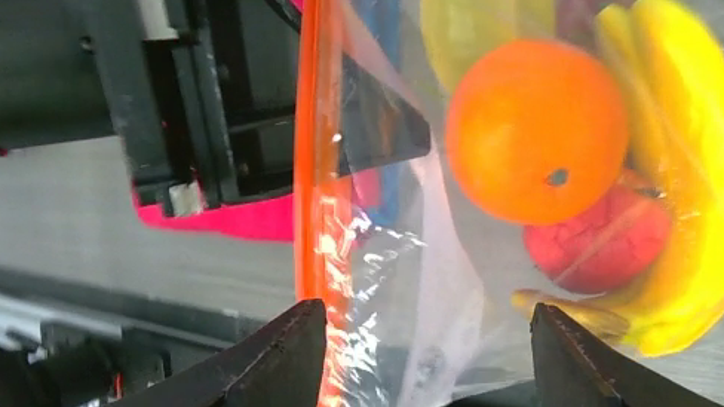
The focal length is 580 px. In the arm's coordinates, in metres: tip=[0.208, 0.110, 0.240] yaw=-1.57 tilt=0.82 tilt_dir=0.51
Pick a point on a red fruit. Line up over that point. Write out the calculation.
Red fruit: at (637, 226)
Going straight down, the gripper lands at: (610, 209)
Error right in the picture ~ 0.027 m
Error up in the picture ~ 0.002 m
Picture right, in the arm's axes = (cos(yaw), sin(yaw)) = (cos(-1.57), sin(-1.57)) = (0.001, -1.000)
Picture up, in the arm's axes = (-sin(yaw), cos(yaw)) = (1.000, 0.001)
Move = error right * picture right + error up * picture up = 0.027 * (0.001, -1.000) + 0.002 * (1.000, 0.001) = (0.002, -0.027) m
New position = tip + move = (0.208, 0.110) + (0.002, -0.027) = (0.210, 0.083) m
Length of the move = sqrt(0.002**2 + (-0.027)**2) = 0.027 m
Already lined up (within 0.02 m)? 0.027 >= 0.02, so no
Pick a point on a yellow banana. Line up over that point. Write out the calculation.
Yellow banana: at (696, 144)
Going straight down, the gripper lands at: (610, 209)
Error right in the picture ~ 0.050 m
Error up in the picture ~ 0.040 m
Picture right, in the arm's axes = (cos(yaw), sin(yaw)) = (cos(-1.57), sin(-1.57)) = (0.001, -1.000)
Picture up, in the arm's axes = (-sin(yaw), cos(yaw)) = (1.000, 0.001)
Move = error right * picture right + error up * picture up = 0.050 * (0.001, -1.000) + 0.040 * (1.000, 0.001) = (0.040, -0.050) m
New position = tip + move = (0.208, 0.110) + (0.040, -0.050) = (0.248, 0.060) m
Length of the move = sqrt(0.040**2 + (-0.050)**2) = 0.064 m
Already lined up (within 0.02 m)? 0.064 >= 0.02, so no
